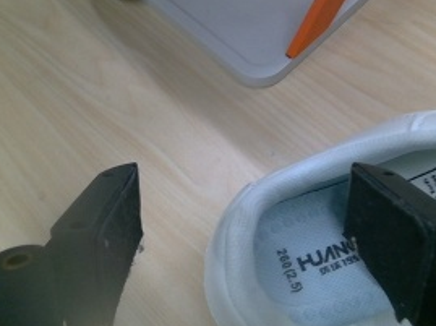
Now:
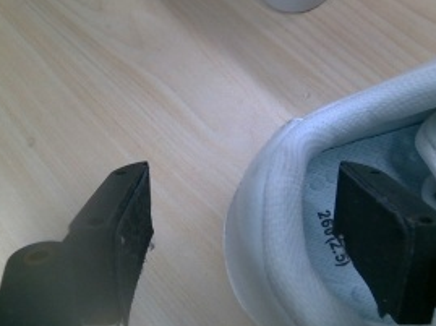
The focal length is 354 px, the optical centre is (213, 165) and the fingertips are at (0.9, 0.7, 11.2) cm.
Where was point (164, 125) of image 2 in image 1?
[155, 181]
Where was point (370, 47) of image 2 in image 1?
[320, 115]
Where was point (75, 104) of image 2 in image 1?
[80, 163]
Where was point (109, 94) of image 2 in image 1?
[109, 155]
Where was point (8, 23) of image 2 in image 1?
[23, 95]
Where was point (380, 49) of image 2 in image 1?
[328, 116]
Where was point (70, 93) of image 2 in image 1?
[76, 154]
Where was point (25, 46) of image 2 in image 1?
[37, 114]
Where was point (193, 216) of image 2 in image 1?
[181, 256]
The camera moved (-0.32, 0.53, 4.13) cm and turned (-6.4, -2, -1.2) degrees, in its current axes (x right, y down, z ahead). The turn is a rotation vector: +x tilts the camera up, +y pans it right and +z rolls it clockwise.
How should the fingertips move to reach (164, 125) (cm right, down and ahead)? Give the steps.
In image 1: (155, 181)
Lens distortion: small
Corrected for the turn = (155, 181) rotated by (6.4, 2, 1.2) degrees = (168, 140)
Parallax in y = 140 - 125 = 15 px
Pixels from centre = 140 - 165 = -25 px
Depth = (focal length · move down - pixels from centre · move ahead) / parallax = (354 · 0.53 - (-25) · 4.13) / 15 = (187.62 - (-103.25)) / 15 = 290.87 / 15 = 19.4 cm
Right of the camera = (x - centre x) · depth / focal length = (164 - 213) · 19.4 / 354 = -2.7 cm
Down from the camera = (y - centre y) · depth / focal length = (125 - 165) · 19.4 / 354 = -2.2 cm
Offset = (right, down, depth) - fingertips = (-2.7, -2.2, 19.4) - (0.9, 0.7, 11.2) = (-3.6, -2.9, 8.2) cm
Between the fingers? no
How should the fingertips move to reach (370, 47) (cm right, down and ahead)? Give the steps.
In image 1: (320, 115)
Lens distortion: small
Corrected for the turn = (320, 115) rotated by (6.4, 2, 1.2) degrees = (338, 76)
Parallax in x = 338 - 370 = -32 px
Pixels from centre = 338 - 213 = 125 px
Depth = (focal length · move right - pixels from centre · move ahead) / parallax = (354 · (-0.32) - 125 · 4.13) / (-32) = (-113.28 - 516.25) / (-32) = -629.53 / (-32) = 19.7 cm
Right of the camera = (x - centre x) · depth / focal length = (370 - 213) · 19.7 / 354 = 8.7 cm
Down from the camera = (y - centre y) · depth / focal length = (47 - 165) · 19.7 / 354 = -6.6 cm
Offset = (right, down, depth) - fingertips = (8.7, -6.6, 19.7) - (0.9, 0.7, 11.2) = (7.8, -7.3, 8.5) cm
Between the fingers? no
